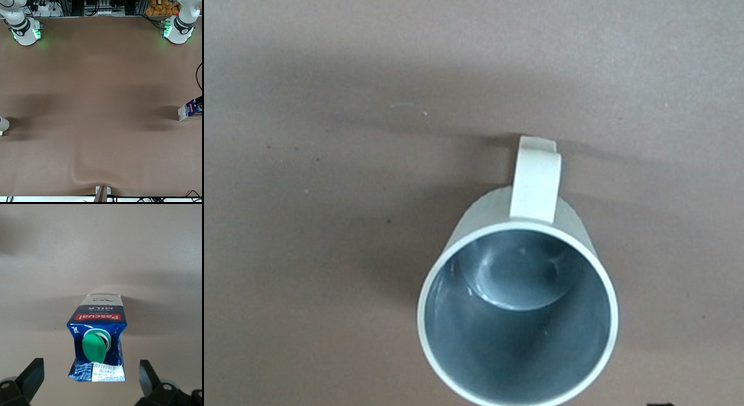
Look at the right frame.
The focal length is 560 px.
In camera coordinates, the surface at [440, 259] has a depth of 0.22m.
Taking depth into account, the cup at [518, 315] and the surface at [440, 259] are 0.12m apart.
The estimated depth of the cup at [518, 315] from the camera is 0.33m.
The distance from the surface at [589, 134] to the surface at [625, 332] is 0.12m.
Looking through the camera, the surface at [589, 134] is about 0.30m away.
